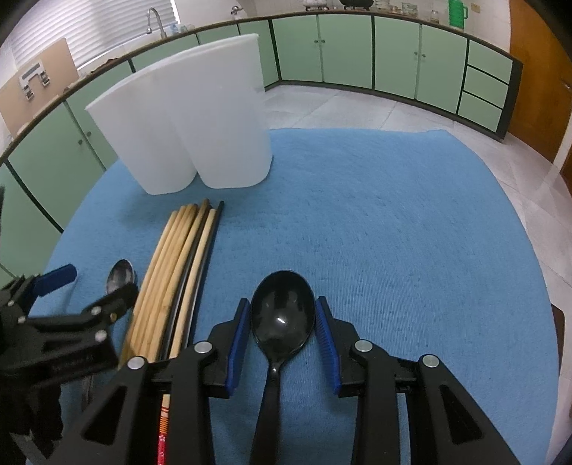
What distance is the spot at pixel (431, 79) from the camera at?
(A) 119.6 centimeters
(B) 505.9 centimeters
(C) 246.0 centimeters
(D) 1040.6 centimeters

A

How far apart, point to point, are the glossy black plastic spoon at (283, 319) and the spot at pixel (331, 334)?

2.9 centimeters

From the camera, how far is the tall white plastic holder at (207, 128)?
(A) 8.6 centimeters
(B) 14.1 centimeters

B

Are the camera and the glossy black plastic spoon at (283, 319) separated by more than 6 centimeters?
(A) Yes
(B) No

A

